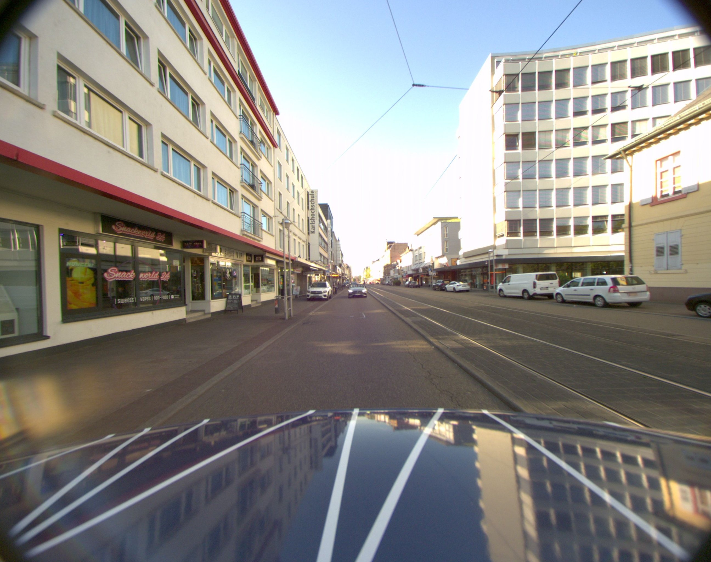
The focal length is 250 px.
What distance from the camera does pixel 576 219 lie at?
2725cm

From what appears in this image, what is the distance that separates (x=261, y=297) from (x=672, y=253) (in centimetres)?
2347

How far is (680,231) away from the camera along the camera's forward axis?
1262 cm

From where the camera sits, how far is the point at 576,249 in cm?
2722

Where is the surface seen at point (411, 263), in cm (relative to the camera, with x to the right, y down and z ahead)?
(1623, -620, 7465)

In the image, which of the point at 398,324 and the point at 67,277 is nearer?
the point at 67,277

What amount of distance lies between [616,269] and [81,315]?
44.7 m

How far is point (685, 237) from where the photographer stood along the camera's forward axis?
1247 cm

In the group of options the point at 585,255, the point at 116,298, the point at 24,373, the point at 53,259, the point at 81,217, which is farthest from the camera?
the point at 585,255

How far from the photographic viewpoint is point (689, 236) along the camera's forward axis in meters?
12.3

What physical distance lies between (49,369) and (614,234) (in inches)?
1599

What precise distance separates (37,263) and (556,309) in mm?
19158

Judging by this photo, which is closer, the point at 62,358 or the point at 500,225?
the point at 62,358

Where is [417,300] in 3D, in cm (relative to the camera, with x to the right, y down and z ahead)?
(461, 127, 1907)

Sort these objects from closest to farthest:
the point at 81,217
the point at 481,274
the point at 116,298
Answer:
1. the point at 81,217
2. the point at 116,298
3. the point at 481,274

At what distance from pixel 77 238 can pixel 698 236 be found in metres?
23.9

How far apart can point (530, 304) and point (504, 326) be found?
10401 mm

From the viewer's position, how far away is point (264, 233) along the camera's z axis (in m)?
18.1

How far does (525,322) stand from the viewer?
9.05 m

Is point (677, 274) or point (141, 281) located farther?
point (677, 274)

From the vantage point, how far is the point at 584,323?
8.65 m

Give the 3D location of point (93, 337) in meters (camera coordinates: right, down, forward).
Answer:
(-6.58, 1.35, 6.23)

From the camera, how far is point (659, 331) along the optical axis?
7.71 meters
